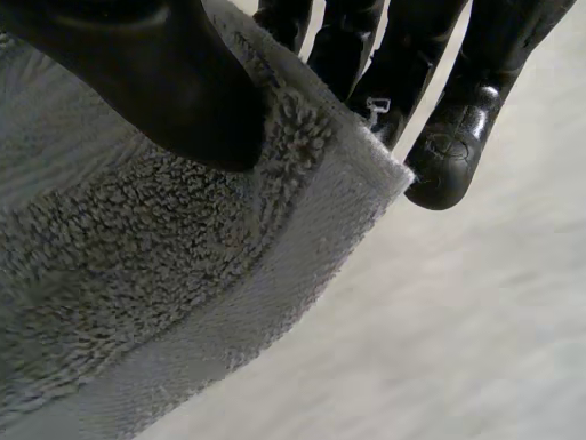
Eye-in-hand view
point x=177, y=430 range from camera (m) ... 0.487
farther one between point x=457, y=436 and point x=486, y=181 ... point x=486, y=181
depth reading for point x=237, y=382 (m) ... 0.510
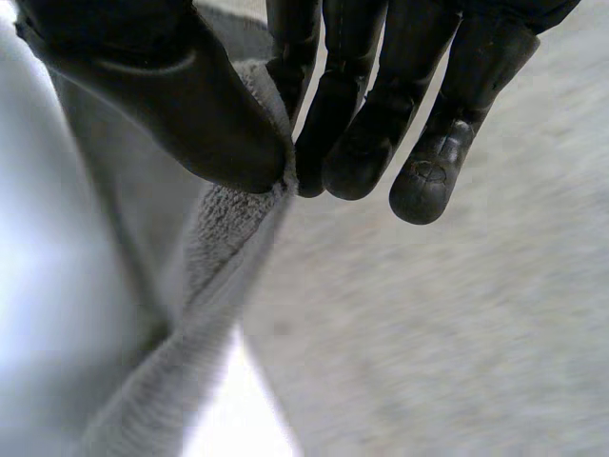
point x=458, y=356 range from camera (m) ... 0.520
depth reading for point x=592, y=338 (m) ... 0.477
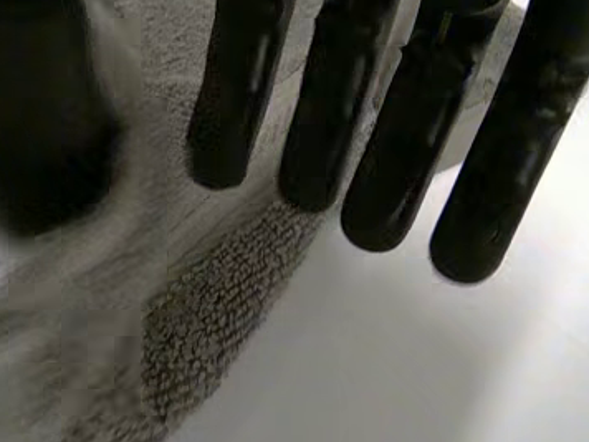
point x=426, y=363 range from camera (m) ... 0.210
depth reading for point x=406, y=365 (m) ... 0.208
